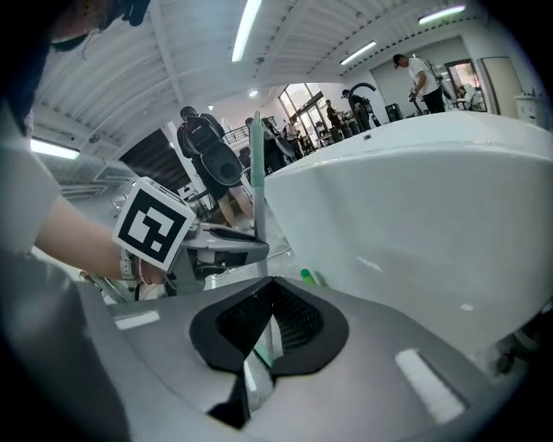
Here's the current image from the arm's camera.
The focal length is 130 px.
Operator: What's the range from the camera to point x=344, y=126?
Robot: Depth: 58.5cm.
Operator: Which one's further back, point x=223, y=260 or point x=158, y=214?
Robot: That's point x=223, y=260.
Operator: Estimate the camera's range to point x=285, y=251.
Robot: The depth is 96.8cm.
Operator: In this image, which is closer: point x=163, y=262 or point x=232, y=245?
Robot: Point x=163, y=262 is nearer.
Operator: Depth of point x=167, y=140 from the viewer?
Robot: Depth: 237.7cm.
